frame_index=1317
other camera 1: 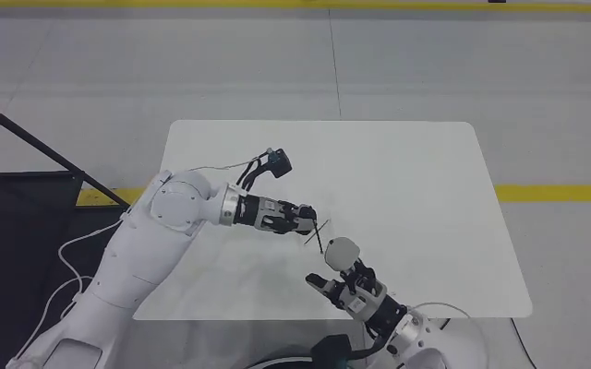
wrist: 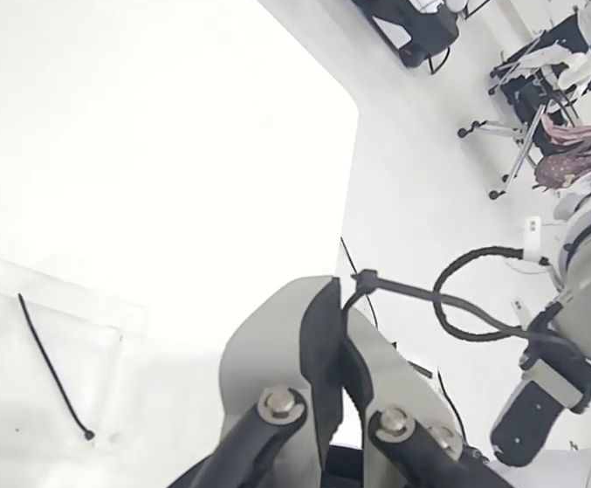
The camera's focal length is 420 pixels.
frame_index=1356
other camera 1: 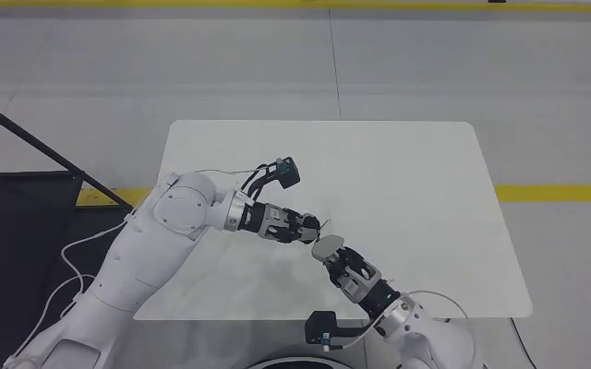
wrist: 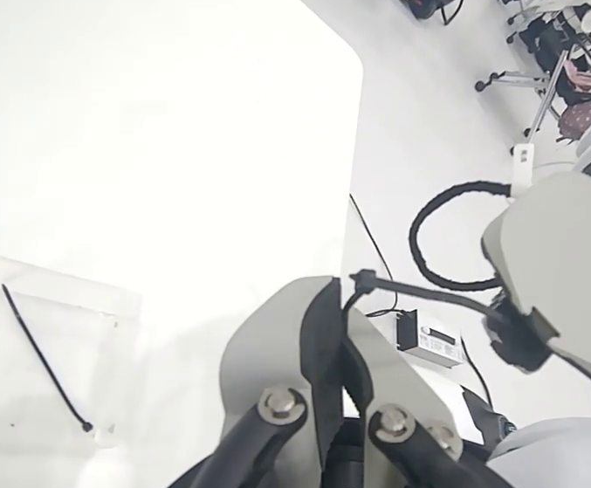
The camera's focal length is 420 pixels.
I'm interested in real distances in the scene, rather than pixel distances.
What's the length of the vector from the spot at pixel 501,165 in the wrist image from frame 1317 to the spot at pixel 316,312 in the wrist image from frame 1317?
348.1 centimeters

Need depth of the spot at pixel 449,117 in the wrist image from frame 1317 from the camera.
287.2 centimeters

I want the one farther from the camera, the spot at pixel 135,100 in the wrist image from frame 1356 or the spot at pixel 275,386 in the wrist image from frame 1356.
the spot at pixel 135,100 in the wrist image from frame 1356

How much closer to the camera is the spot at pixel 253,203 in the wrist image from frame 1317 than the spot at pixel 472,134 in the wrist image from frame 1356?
201.5 centimeters

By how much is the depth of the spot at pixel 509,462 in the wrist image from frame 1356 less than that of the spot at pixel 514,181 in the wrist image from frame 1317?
272.5 centimeters

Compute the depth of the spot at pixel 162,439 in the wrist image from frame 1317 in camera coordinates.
28.0 centimeters

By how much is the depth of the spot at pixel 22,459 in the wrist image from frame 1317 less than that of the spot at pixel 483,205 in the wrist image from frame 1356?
203.9 centimeters

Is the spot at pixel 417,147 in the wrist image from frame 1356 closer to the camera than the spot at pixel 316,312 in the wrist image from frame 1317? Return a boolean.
false

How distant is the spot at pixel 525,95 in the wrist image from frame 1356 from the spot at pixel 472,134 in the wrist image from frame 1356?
117.8 centimeters

